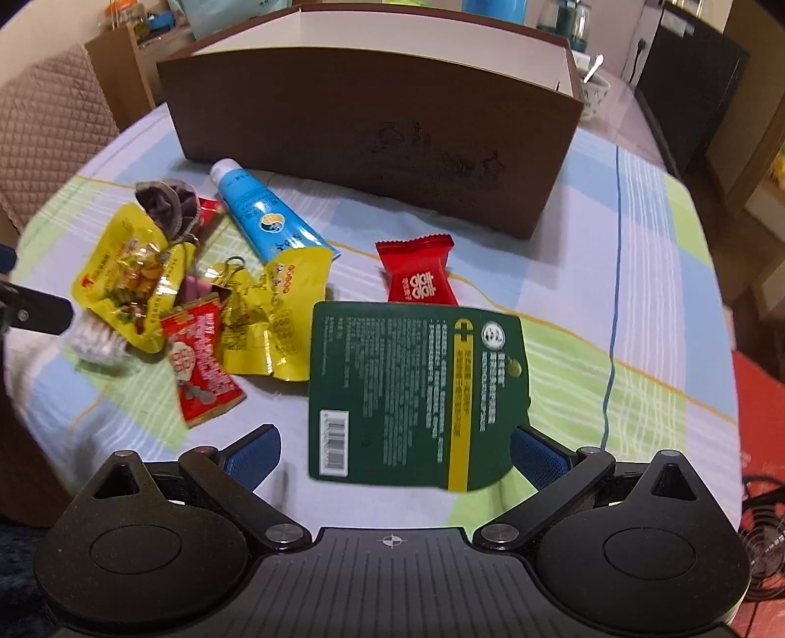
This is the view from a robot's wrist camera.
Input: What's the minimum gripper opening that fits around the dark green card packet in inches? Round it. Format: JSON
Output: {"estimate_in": 4}
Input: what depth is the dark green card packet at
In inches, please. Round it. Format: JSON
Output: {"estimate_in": 7}
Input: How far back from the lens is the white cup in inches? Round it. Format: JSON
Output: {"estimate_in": 13}
